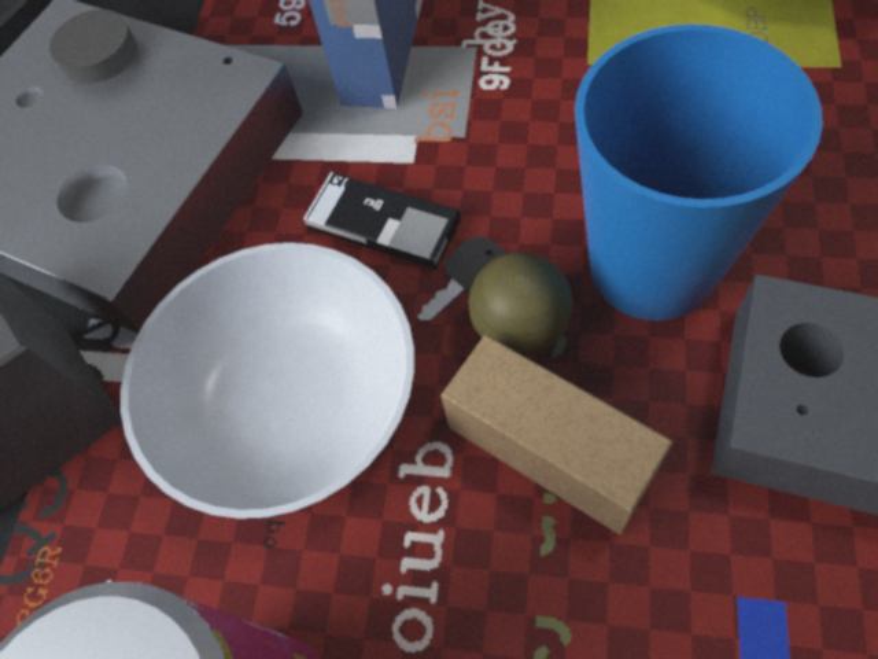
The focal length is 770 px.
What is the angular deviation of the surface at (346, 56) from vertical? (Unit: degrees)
0
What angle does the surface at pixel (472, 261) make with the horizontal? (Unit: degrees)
0
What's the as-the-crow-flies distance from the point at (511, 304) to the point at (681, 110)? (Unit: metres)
0.102
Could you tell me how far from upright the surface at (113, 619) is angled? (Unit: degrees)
90
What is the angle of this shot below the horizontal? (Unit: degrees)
62
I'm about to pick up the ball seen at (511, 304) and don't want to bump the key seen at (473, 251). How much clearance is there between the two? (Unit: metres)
0.007
